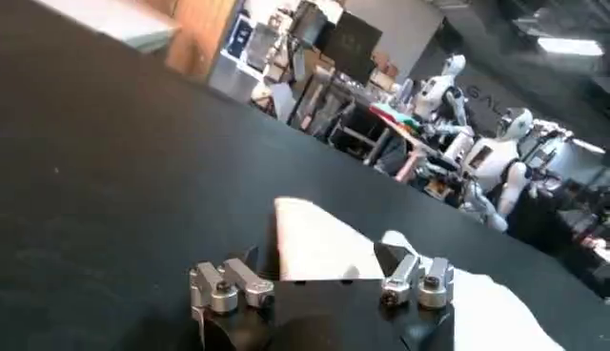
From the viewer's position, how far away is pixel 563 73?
238.95 inches

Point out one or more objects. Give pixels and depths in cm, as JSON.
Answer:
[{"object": "shirt", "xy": [319, 243], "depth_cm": 25.9}]

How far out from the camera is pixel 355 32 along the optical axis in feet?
7.18

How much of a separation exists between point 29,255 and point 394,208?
1.495 feet

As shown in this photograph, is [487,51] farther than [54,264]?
Yes

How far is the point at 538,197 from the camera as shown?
2.38 m

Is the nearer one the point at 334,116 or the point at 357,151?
the point at 334,116

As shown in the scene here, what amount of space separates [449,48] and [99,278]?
26.445 ft

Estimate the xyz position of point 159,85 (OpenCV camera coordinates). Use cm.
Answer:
(-20.0, -12.6, 43.7)

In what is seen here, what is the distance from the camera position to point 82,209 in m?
0.20

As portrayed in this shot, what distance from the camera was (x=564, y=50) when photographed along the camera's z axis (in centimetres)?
602.6

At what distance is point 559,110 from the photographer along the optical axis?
6.15 meters

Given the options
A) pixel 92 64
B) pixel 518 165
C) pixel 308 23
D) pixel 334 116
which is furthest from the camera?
pixel 308 23

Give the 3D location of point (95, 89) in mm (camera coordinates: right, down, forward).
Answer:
(-221, -93, 334)

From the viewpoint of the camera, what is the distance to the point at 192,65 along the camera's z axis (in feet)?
3.29

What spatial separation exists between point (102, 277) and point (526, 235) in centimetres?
292.2

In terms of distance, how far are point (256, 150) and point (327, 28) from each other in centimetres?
293.0

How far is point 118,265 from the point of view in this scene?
175mm
